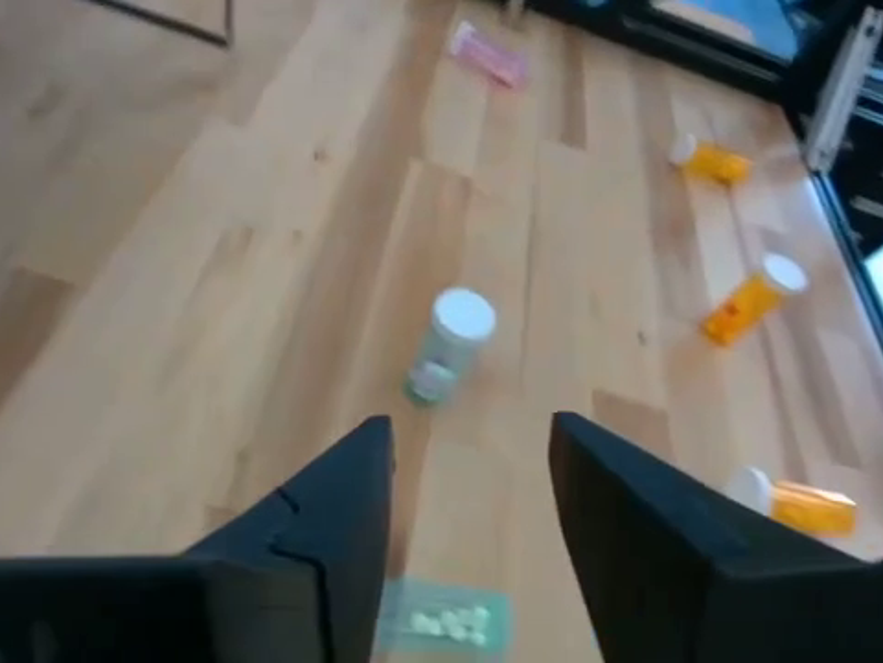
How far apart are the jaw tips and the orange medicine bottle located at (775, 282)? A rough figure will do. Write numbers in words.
Thirty centimetres.

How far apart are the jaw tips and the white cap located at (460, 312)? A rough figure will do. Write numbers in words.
Fifteen centimetres.

